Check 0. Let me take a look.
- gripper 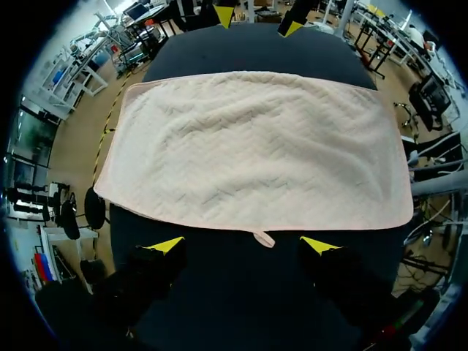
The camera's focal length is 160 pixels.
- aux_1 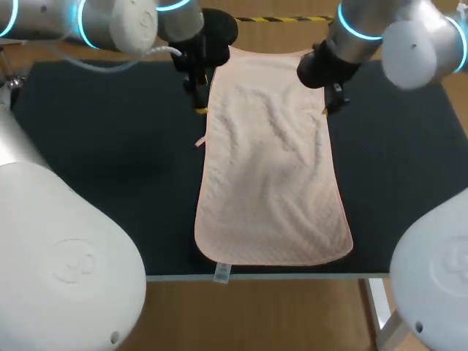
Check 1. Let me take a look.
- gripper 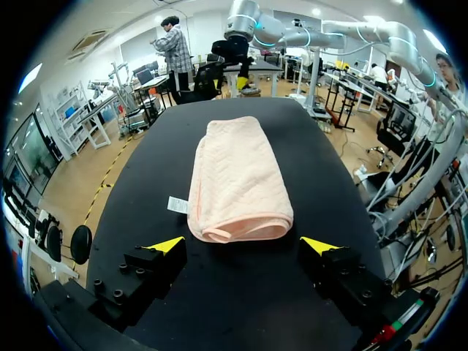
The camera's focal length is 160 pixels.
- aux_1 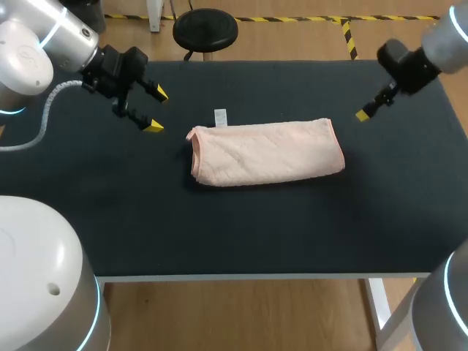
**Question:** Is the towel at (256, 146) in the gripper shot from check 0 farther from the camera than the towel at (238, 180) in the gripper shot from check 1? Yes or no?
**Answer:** no

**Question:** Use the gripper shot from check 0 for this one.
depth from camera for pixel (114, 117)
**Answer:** 120.3 cm

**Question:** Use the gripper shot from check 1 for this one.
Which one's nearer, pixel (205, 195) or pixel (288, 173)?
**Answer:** pixel (205, 195)

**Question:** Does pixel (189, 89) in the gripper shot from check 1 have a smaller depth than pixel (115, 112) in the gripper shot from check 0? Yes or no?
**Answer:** no

